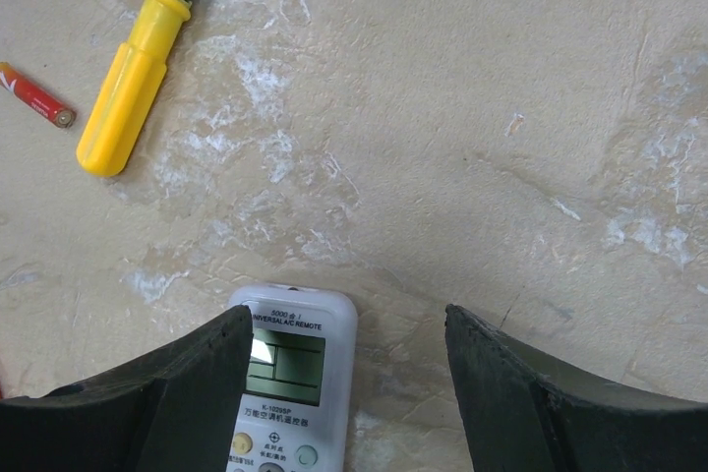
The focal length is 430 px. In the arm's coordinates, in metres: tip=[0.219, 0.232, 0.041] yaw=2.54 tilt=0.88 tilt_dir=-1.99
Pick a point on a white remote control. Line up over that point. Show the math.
White remote control: pixel (291, 423)
Spot straight below the gripper: (354, 313)
Offset right in the picture ≈ -0.022 m
Offset up in the picture ≈ -0.040 m
Picture right, in the arm's axes = (cos(yaw), sin(yaw)) = (cos(2.54), sin(2.54)) = (-0.824, 0.566)
Picture up, in the arm's axes = (-sin(yaw), cos(yaw)) = (-0.566, -0.824)
Move = offset right · picture right + offset up · picture up = -0.022 · (-0.824, 0.566) + (-0.040) · (-0.566, -0.824) = (0.041, 0.021) m
Target = tip + move = (0.219, 0.232) + (0.041, 0.021) = (0.260, 0.253) m
Length of the move = √(0.041² + 0.021²) = 0.046 m
Lined up before the move (within 0.02 m)? 0.046 ≥ 0.02, so no
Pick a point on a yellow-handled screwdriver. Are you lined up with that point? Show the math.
Yellow-handled screwdriver: pixel (138, 68)
Spot straight below the gripper: (354, 313)
Offset right in the picture ≈ -0.089 m
Offset up in the picture ≈ 0.099 m
Picture right, in the arm's axes = (cos(yaw), sin(yaw)) = (cos(2.54), sin(2.54)) = (-0.824, 0.566)
Picture up, in the arm's axes = (-sin(yaw), cos(yaw)) = (-0.566, -0.824)
Move = offset right · picture right + offset up · picture up = -0.089 · (-0.824, 0.566) + 0.099 · (-0.566, -0.824) = (0.017, -0.132) m
Target = tip + move = (0.219, 0.232) + (0.017, -0.132) = (0.236, 0.100) m
Length of the move = √(0.017² + (-0.132)²) = 0.133 m
Lined up (within 0.02 m)? 0.133 ≥ 0.02, so no
